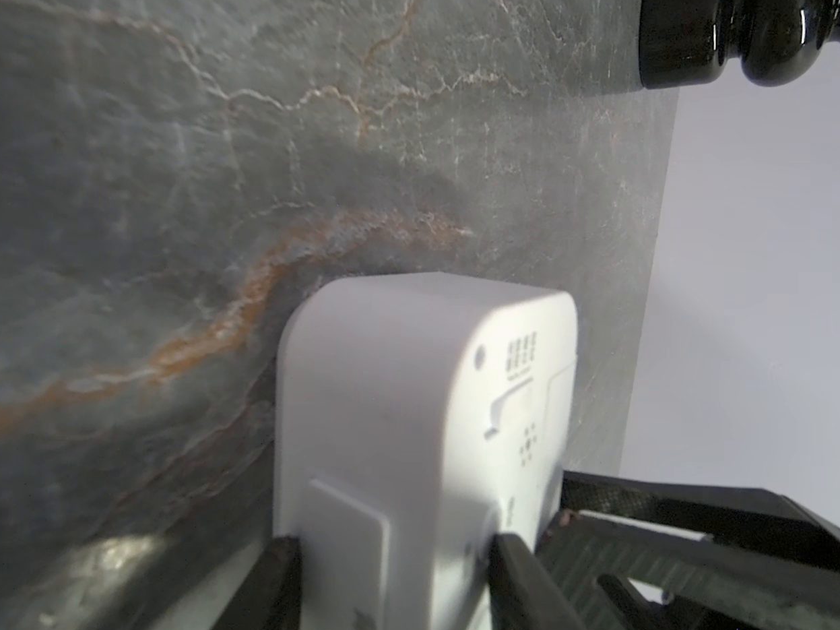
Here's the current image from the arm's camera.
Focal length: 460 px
Input: Looking at the wrist camera feed, what's the up/down separation between the black pot near (781, 11) and the gripper's pointing line? [inches]
Output: 4.5 inches up
Input: Along the approach direction, how far must the gripper still advance to reach the black pot near (781, 11)? [inches]
Output: ~11.3 inches
Input: Compute the lateral displacement of the black pot near (781, 11) from the center of the fingertips. [inches]
Output: 10.3 inches to the right
